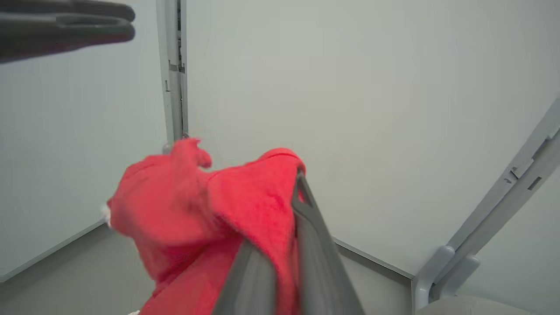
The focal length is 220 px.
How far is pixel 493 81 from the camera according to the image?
427 millimetres

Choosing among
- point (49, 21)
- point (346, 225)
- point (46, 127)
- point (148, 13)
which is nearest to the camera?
point (49, 21)

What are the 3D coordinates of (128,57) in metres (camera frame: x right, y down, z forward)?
(-0.388, -0.254, 0.542)

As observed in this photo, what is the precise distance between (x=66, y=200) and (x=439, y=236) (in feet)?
3.286

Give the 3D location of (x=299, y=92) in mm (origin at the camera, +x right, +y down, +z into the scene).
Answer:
(57, -181, 614)

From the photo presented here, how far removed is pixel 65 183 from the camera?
1.695 ft

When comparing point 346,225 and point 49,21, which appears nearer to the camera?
point 49,21

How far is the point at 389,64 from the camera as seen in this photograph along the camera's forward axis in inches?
19.48

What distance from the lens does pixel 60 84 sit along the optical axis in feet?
1.440

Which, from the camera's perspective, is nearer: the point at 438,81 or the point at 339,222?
the point at 438,81

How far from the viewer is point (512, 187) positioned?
0.480 meters

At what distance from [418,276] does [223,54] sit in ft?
2.997

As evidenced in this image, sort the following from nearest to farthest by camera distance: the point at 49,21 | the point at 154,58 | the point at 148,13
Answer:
the point at 49,21
the point at 148,13
the point at 154,58

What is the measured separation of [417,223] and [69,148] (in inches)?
36.37

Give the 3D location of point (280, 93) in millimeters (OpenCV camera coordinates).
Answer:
(4, -187, 638)

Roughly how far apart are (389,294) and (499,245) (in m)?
0.337

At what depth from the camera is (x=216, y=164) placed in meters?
0.854

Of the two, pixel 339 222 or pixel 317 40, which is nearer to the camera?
pixel 317 40

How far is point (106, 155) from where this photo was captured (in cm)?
58.5

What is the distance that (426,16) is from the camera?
1.417 ft

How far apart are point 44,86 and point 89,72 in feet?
0.297

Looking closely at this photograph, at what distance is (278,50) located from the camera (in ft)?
1.939

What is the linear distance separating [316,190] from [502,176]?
18.28 inches
